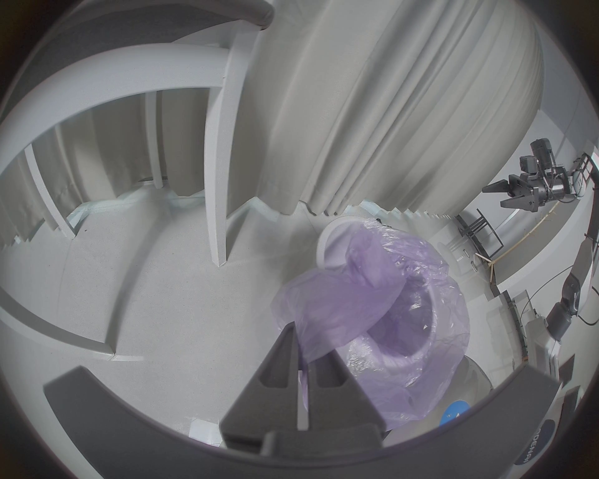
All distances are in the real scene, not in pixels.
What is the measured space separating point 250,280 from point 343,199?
1.394ft

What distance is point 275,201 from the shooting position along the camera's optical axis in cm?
50.1

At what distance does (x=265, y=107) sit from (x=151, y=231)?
0.428 meters

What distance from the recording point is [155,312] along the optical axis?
25.3 cm

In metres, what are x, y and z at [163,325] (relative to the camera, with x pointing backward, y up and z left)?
(-0.246, -0.173, 0.277)

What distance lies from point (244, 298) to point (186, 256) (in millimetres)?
180

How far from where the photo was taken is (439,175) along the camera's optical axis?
674 mm

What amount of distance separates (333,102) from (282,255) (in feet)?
1.333

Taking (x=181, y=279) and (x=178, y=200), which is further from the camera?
(x=178, y=200)

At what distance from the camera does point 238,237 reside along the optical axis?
1.447 feet

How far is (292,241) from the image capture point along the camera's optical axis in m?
0.505

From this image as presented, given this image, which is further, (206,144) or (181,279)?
(181,279)

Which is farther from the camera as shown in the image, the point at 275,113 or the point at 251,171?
the point at 251,171

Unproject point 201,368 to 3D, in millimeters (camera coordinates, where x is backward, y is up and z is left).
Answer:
(-227, -244, 185)

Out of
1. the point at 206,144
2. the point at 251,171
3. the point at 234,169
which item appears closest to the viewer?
the point at 206,144

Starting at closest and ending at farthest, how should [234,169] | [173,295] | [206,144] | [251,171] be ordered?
[206,144], [173,295], [234,169], [251,171]

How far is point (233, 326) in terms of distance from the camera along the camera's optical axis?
11.81 inches

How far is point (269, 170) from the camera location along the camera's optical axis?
44.5 cm

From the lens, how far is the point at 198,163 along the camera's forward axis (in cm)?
38.2

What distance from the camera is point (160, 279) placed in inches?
11.61

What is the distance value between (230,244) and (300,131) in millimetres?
344

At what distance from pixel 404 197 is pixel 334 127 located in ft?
2.026

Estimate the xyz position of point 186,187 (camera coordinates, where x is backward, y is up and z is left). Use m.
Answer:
(-0.410, 0.157, 0.335)
